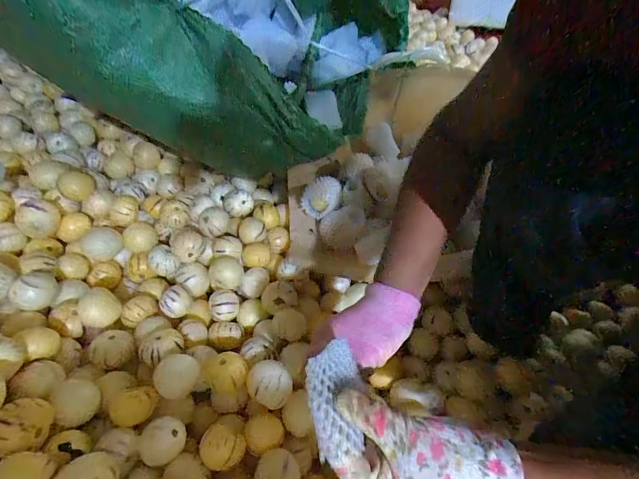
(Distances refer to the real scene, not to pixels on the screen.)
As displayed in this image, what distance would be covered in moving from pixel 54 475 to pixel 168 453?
0.324ft

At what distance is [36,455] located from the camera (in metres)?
0.327

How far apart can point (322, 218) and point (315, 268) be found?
0.098 metres

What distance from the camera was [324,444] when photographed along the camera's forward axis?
25.1cm

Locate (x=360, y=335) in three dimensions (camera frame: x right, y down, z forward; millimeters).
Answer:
(39, 91, 340)

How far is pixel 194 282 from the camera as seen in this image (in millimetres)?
538

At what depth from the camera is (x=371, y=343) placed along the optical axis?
0.336 meters

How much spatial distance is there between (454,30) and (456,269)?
1.173m

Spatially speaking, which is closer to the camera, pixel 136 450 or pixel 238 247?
pixel 136 450

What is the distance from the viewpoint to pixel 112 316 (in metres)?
0.487

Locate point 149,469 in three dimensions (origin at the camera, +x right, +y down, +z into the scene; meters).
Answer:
(-0.175, 0.237, 0.368)

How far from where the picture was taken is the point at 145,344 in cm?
44.5

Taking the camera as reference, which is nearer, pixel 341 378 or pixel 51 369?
pixel 341 378

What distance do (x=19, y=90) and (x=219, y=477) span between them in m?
0.967

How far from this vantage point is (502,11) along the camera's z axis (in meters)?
1.524

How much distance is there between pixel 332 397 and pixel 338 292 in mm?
336

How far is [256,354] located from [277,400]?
0.216 ft

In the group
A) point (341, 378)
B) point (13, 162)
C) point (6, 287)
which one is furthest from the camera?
point (13, 162)

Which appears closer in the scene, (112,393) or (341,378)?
(341,378)

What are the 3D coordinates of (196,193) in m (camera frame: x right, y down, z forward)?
(-0.222, -0.083, 0.646)

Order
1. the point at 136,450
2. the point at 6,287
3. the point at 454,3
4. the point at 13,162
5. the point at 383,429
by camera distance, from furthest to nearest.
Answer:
the point at 454,3 > the point at 13,162 > the point at 6,287 > the point at 136,450 > the point at 383,429

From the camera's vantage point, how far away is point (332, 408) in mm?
255

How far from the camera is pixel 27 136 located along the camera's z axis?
25.84 inches
